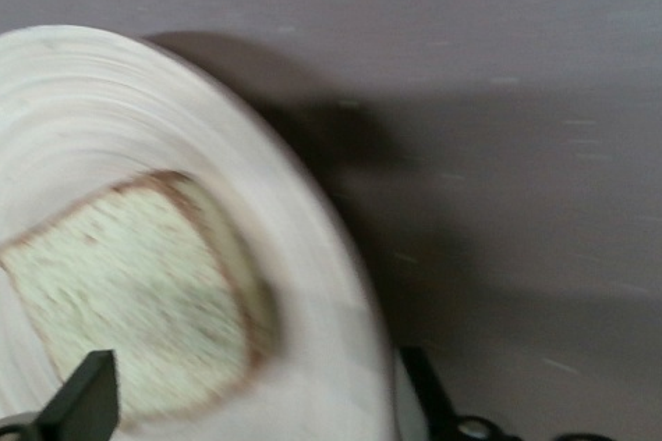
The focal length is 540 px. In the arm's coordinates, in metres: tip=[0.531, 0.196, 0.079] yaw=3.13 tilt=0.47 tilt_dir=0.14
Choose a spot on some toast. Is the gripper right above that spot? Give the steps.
Toast: at (144, 312)
Spot straight below the gripper: (321, 300)
Error right in the image ≈ -0.097 m
Error up in the image ≈ -0.027 m
Image right, in the arm's axes = (cos(yaw), sin(yaw)) = (cos(3.13), sin(3.13)) = (-1.000, 0.012)
Image up, in the arm's axes = (-sin(yaw), cos(yaw)) = (-0.012, -1.000)
Move = error right · image right + error up · image up = -0.097 · (-1.000, 0.012) + (-0.027) · (-0.012, -1.000) = (0.097, 0.026) m
Target = tip + move = (0.531, 0.196) + (0.097, 0.026) = (0.628, 0.222) m
Length of the move = √(0.097² + 0.026²) = 0.100 m
Lined up (within 0.02 m)? 0.100 ≥ 0.02, so no
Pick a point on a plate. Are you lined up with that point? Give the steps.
Plate: at (304, 235)
Spot straight below the gripper: (321, 300)
Error right in the image ≈ -0.007 m
Error up in the image ≈ 0.026 m
Image right, in the arm's axes = (cos(yaw), sin(yaw)) = (cos(3.13), sin(3.13)) = (-1.000, 0.012)
Image up, in the arm's axes = (-sin(yaw), cos(yaw)) = (-0.012, -1.000)
Move = error right · image right + error up · image up = -0.007 · (-1.000, 0.012) + 0.026 · (-0.012, -1.000) = (0.007, -0.026) m
Target = tip + move = (0.531, 0.196) + (0.007, -0.026) = (0.538, 0.170) m
Length of the move = √(0.007² + (-0.026)²) = 0.027 m
Lined up (within 0.02 m)? 0.027 ≥ 0.02, so no
